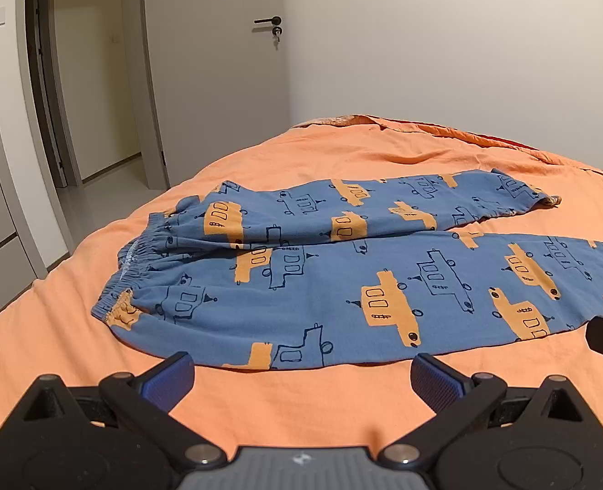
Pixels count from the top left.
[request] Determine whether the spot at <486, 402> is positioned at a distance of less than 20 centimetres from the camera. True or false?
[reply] true
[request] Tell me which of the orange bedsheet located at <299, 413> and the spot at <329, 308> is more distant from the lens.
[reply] the spot at <329, 308>
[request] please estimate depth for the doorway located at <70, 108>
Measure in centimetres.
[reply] roughly 222.0 centimetres
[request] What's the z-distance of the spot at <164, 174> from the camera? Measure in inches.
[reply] roughly 90.5 inches
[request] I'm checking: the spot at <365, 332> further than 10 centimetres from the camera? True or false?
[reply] true
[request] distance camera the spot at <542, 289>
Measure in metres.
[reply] roughly 0.265 metres
